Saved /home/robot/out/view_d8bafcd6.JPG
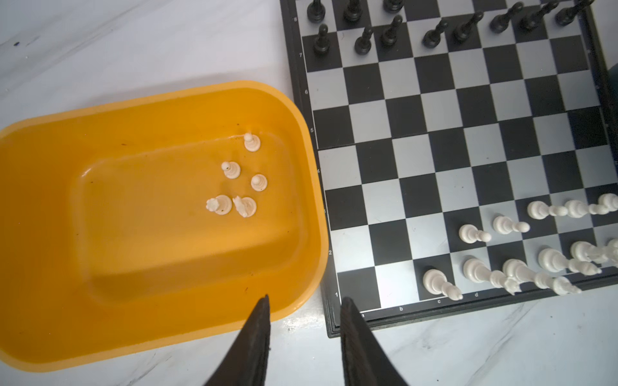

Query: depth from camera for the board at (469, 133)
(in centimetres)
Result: 21.1 cm
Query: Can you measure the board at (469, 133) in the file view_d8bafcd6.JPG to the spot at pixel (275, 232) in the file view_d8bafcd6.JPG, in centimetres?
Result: 20.9 cm
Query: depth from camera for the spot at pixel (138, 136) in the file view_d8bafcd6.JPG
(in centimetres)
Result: 19.8 cm
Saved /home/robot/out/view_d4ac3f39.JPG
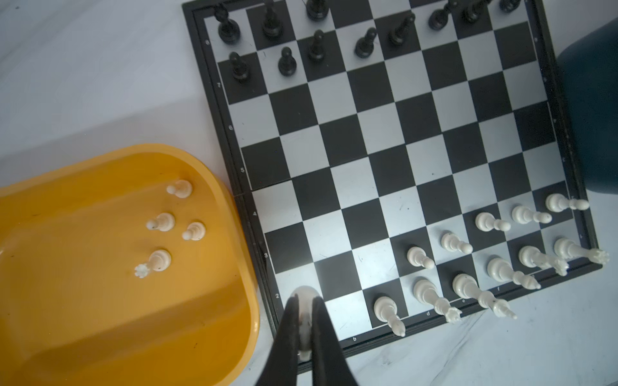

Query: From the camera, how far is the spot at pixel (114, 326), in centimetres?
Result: 20.2 cm
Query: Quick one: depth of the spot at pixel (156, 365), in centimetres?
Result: 18.5 cm
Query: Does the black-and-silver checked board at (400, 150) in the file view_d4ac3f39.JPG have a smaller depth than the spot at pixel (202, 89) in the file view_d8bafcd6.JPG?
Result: nope
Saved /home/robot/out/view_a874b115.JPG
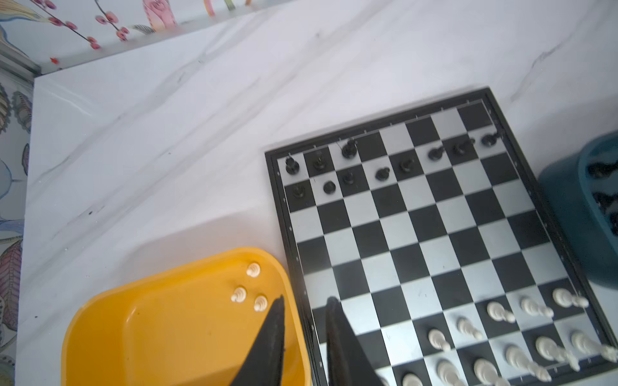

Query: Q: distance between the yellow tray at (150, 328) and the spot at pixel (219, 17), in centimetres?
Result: 48.3 cm
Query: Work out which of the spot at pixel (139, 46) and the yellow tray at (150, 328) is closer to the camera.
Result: the yellow tray at (150, 328)
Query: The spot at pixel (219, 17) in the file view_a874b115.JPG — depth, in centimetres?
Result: 40.4 cm
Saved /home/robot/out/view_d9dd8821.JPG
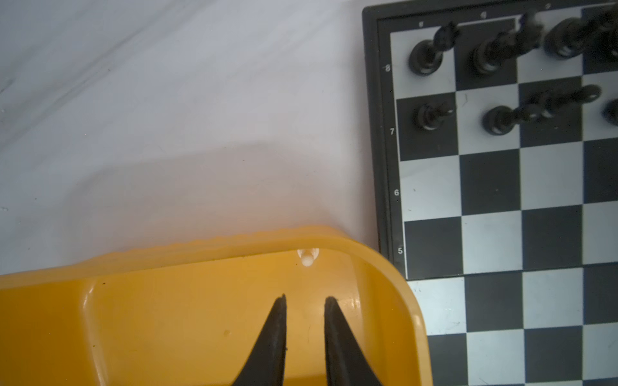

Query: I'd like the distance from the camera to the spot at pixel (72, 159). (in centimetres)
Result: 16.5 cm
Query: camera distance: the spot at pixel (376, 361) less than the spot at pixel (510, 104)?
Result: nope
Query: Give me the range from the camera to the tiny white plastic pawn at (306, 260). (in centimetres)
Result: 15.7 cm
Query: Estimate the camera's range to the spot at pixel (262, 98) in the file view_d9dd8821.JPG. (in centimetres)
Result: 15.5 cm
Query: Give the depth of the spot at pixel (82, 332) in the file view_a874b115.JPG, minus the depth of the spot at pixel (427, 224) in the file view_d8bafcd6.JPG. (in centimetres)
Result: 3.3 cm
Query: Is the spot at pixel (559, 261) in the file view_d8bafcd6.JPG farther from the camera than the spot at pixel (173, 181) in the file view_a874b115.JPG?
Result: nope
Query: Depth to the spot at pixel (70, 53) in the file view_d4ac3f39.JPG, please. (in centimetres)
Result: 20.0 cm
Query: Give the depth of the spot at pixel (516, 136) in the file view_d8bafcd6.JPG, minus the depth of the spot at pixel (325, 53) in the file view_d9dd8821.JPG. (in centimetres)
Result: 6.1 cm
